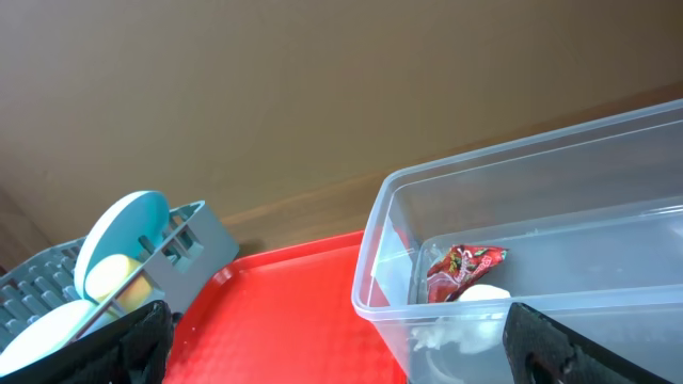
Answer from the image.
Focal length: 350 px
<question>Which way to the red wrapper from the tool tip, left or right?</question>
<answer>Right</answer>
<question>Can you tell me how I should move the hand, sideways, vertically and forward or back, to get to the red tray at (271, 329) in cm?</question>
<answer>Left: 7.8 centimeters / down: 23.7 centimeters / forward: 22.2 centimeters</answer>
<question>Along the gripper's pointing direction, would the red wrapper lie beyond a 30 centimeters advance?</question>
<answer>No</answer>
